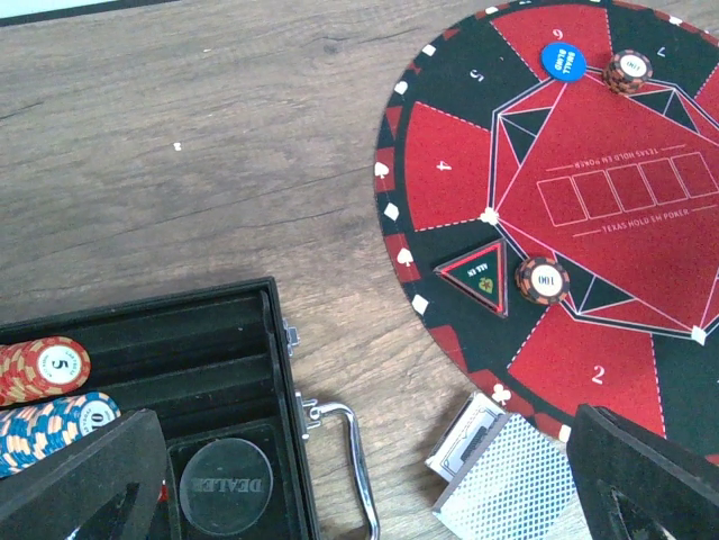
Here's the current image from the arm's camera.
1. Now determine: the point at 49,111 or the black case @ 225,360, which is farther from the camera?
The more distant is the point at 49,111.
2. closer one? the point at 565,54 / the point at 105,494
Closer: the point at 105,494
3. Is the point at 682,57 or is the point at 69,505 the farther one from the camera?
Farther: the point at 682,57
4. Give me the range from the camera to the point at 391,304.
I'd estimate 359 mm.
